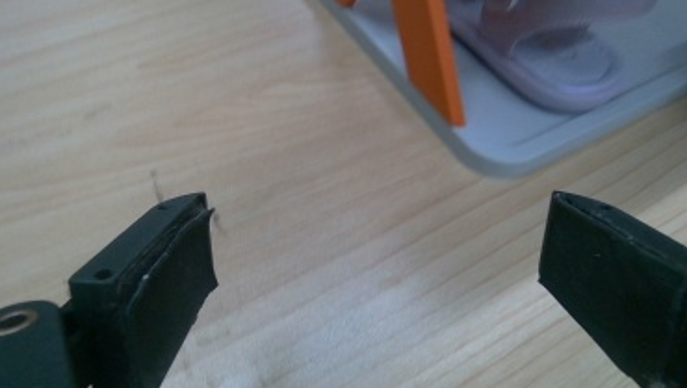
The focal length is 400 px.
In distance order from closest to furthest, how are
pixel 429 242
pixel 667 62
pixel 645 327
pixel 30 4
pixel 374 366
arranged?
pixel 645 327, pixel 374 366, pixel 429 242, pixel 667 62, pixel 30 4

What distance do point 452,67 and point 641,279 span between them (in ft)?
0.426

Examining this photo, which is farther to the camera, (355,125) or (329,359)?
(355,125)

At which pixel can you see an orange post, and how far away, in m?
(422,41), 0.179 m

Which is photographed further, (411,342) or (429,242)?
(429,242)

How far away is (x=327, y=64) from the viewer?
229 mm

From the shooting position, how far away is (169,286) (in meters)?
0.076

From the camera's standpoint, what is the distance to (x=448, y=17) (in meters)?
0.222

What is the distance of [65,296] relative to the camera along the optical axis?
0.157 meters

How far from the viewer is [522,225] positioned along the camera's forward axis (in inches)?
6.88

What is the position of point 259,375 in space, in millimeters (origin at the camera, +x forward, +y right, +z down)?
(143, -30, 65)

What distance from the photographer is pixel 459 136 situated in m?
0.185

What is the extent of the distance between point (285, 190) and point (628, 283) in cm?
13.8

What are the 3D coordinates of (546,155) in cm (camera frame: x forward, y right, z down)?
(18.6, 9.3, -1.8)

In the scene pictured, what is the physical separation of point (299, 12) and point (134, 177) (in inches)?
5.76

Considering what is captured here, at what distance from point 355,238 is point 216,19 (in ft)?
0.574

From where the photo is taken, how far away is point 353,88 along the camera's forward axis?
21.8 centimetres

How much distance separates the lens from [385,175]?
0.617 feet
